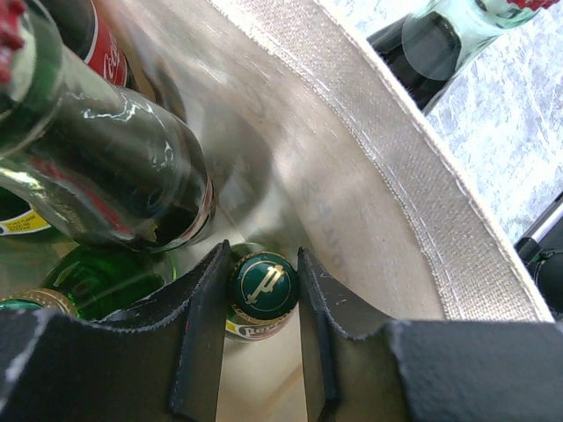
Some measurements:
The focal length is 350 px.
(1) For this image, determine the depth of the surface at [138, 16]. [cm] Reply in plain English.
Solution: Approximately 13.2 centimeters.
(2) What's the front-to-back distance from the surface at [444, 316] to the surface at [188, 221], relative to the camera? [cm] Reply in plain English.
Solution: 3.7 centimeters.
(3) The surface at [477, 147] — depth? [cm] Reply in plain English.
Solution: That's 36.7 centimeters.
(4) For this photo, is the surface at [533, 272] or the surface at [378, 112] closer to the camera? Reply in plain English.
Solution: The surface at [378, 112] is the nearer one.
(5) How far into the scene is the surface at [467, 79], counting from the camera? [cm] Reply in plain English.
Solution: Around 37.0 centimeters.
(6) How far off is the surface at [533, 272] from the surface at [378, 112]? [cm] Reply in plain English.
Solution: It's about 37.4 centimeters.
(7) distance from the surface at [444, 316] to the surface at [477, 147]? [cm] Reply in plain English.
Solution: Roughly 32.8 centimeters.
